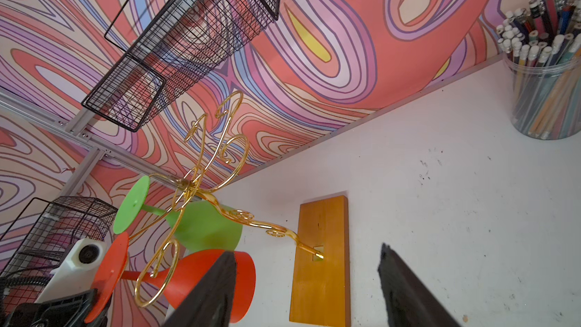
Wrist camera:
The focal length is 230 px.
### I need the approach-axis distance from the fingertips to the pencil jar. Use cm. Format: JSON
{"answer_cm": 21.9}

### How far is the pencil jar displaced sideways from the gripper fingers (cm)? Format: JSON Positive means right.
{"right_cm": 32.0}

